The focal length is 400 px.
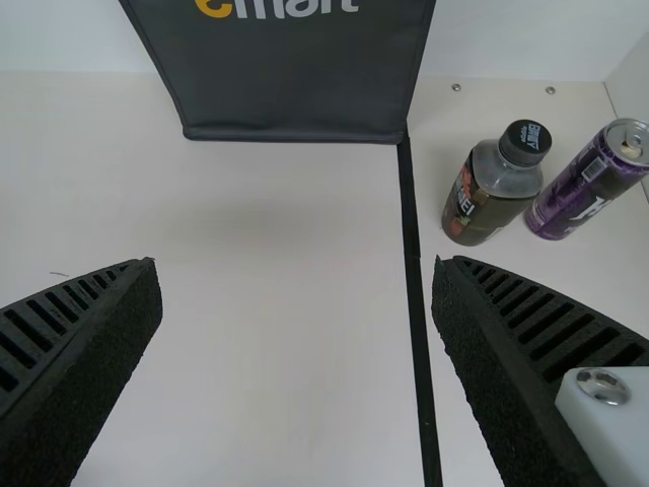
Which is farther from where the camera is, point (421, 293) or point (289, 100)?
point (289, 100)

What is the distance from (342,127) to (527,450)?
505 mm

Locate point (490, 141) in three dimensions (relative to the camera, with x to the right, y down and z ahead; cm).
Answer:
(15.9, -9.8, 38.3)

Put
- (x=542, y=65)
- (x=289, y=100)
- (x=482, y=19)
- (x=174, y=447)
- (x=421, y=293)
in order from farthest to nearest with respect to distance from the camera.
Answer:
(x=542, y=65) > (x=482, y=19) > (x=289, y=100) > (x=421, y=293) > (x=174, y=447)

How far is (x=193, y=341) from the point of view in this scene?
0.427m

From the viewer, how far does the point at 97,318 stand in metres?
0.084

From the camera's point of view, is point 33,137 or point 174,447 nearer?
point 174,447

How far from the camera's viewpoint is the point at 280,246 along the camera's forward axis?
47.8 cm

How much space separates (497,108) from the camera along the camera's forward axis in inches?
22.90

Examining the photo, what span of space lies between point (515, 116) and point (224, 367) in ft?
1.709

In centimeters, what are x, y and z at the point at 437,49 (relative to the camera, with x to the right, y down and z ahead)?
(16.0, -27.6, 56.4)

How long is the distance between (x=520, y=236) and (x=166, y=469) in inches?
18.36

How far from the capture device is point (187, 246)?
476 millimetres

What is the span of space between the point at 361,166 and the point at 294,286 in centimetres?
18.7

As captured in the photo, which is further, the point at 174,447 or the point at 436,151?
the point at 436,151

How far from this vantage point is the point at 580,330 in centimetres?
7.8

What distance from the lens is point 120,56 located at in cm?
57.3

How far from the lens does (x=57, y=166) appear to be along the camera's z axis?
20.50 inches

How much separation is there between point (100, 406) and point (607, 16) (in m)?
0.688

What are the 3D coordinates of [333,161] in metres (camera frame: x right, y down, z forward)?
(0.010, -0.108, 0.533)

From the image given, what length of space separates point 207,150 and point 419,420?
41.8 centimetres

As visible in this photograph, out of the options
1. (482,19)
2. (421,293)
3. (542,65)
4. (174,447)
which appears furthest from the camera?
(542,65)

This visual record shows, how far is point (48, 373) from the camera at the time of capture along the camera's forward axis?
0.227 ft
